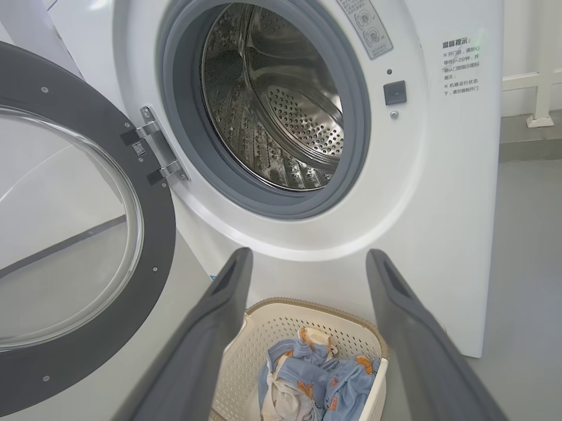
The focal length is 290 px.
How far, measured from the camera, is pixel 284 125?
0.69 m

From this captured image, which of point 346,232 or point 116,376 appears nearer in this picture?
point 346,232

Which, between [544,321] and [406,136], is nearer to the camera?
[406,136]

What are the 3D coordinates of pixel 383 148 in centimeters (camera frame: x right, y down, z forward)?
(12.1, -7.3, 33.4)

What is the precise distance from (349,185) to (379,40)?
0.578ft

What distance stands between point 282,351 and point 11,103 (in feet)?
1.71

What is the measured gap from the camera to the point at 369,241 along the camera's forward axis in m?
0.40

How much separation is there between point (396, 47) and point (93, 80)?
0.47 m

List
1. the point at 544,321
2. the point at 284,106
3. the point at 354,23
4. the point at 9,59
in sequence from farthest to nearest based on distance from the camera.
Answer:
1. the point at 284,106
2. the point at 544,321
3. the point at 9,59
4. the point at 354,23

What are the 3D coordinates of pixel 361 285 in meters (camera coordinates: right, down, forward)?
(0.131, 0.124, 0.464)

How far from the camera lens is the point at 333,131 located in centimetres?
68.8

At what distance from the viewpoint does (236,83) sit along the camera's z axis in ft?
1.97

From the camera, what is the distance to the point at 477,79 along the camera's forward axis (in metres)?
0.24

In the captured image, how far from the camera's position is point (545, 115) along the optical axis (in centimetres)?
82.3

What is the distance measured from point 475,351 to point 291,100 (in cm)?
61.0

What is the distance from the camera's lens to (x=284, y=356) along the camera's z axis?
1.569 feet

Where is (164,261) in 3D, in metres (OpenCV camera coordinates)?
(-0.210, 0.092, 0.534)

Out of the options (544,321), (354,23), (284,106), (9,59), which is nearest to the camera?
(354,23)

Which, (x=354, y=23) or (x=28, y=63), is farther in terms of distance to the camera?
(x=28, y=63)

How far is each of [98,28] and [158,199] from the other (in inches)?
10.38

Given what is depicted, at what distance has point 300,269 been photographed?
1.709 feet

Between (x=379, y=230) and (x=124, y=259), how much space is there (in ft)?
1.33

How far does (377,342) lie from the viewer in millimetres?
419
